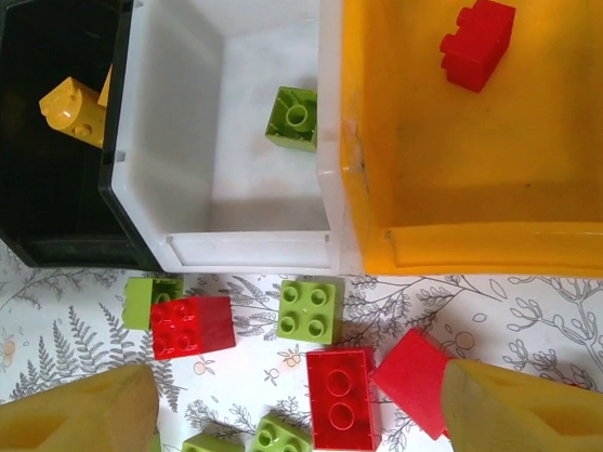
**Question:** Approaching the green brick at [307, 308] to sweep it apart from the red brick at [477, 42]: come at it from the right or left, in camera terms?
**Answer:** right

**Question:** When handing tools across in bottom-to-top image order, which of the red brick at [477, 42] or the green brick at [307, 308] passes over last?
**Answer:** the red brick

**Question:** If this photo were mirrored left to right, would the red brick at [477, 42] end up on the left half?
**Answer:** yes

